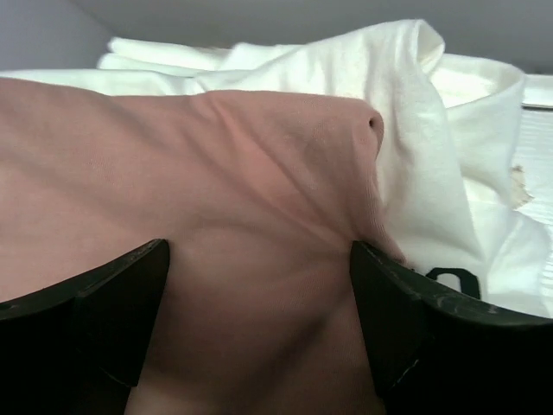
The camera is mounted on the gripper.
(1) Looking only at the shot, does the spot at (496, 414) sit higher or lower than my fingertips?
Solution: lower
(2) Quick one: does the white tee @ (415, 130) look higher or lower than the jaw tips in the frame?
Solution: higher
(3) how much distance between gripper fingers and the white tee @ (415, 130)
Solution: 8.0 centimeters
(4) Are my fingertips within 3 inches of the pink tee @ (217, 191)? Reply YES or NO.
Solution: YES
